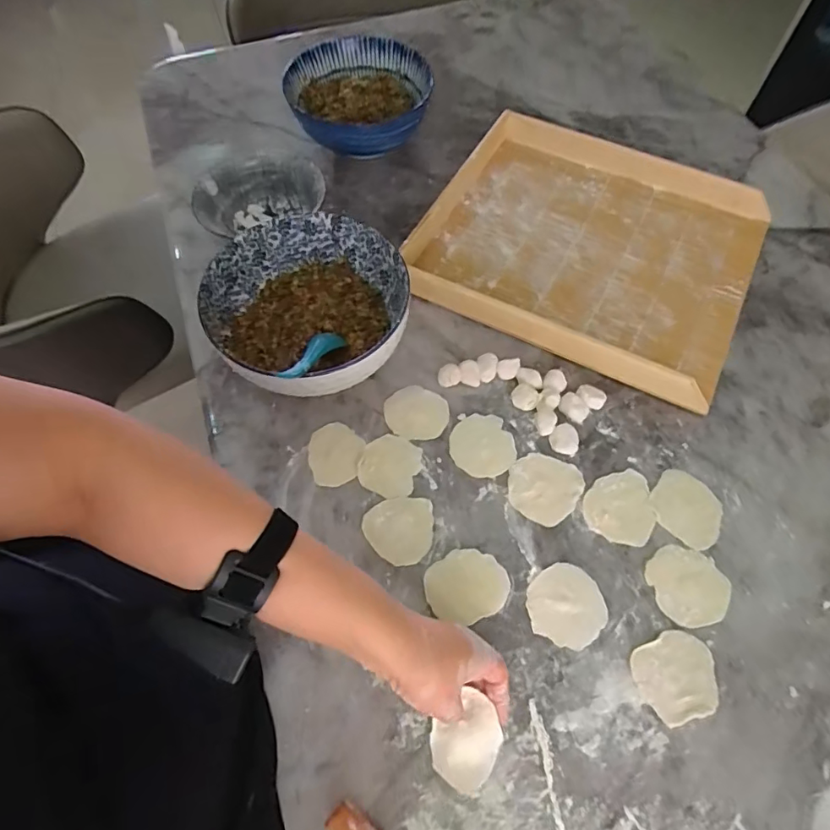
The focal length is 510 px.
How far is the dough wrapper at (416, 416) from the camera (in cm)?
56.9
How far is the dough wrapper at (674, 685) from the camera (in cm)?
44.8
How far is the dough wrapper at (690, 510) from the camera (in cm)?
51.6
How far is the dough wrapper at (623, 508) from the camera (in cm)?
51.9
